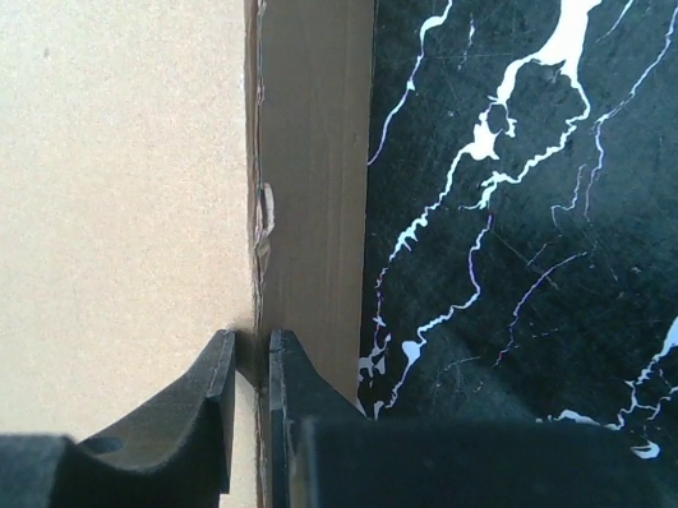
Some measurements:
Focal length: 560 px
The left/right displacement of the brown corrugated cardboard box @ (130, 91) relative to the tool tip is 4 cm left.
